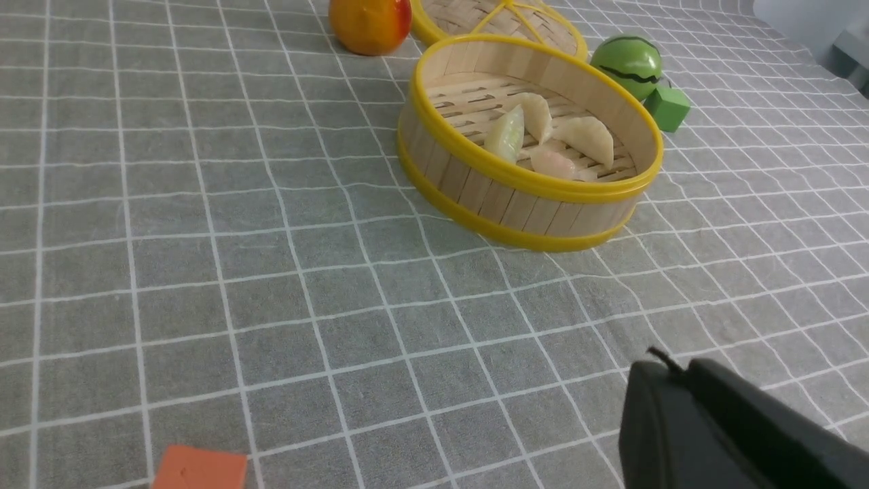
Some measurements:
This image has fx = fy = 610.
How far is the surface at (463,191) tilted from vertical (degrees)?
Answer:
6°
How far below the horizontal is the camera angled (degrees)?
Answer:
41°
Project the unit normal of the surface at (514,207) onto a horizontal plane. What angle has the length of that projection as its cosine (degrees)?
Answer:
7°
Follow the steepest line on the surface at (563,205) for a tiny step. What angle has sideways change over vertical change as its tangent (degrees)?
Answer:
1°
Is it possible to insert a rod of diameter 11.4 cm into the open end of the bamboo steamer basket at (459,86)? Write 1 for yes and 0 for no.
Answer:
1
